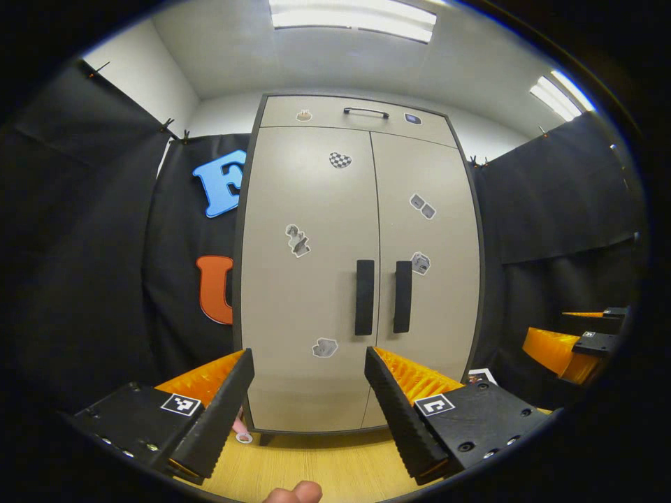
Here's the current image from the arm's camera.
The difference in camera distance, pixel (393,274) minus pixel (421,374), is 29.1 cm.
Relative to the camera, pixel (331,121) sits at a depth of 42.3 cm.
Of pixel (210,173) and pixel (405,388), the more remote from the camera is pixel (210,173).
The distance from the camera to pixel (343,388) comes out to 35.6 cm.
